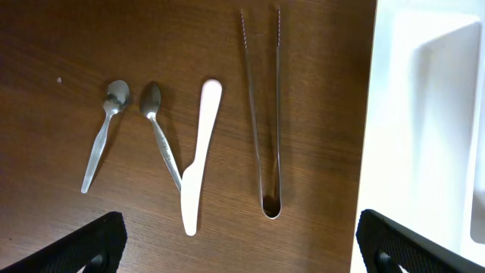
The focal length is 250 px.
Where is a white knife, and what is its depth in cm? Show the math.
Pixel: (192, 174)
Edge pixels: (184, 227), (212, 80)
Span in the image = √((212 - 184)² + (227 - 80)²) = 150 px
Real span ≈ 16.9 cm
Depth = focal length × real span / span in the image = 250 × 16.9 / 150 = 28.2 cm
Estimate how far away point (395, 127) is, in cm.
26.1
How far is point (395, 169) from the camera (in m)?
0.261
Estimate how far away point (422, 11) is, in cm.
21.8
